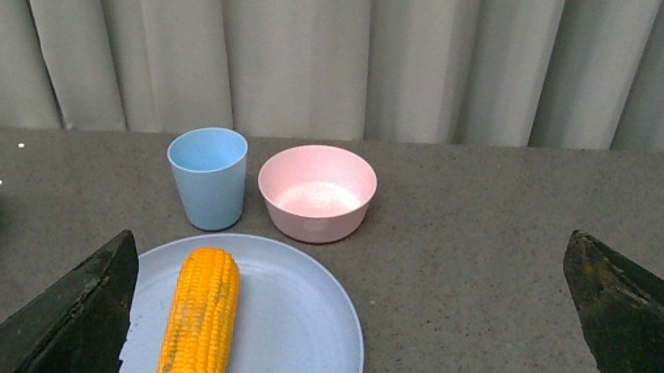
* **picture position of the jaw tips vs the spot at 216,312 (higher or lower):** higher
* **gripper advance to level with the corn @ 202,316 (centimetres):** 18.3
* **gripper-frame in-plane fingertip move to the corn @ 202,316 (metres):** left by 0.078, down by 0.240
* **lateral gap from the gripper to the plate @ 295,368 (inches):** left by 0.4
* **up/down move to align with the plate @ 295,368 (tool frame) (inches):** down by 11.2
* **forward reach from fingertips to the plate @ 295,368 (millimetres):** 172
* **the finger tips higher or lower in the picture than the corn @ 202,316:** higher
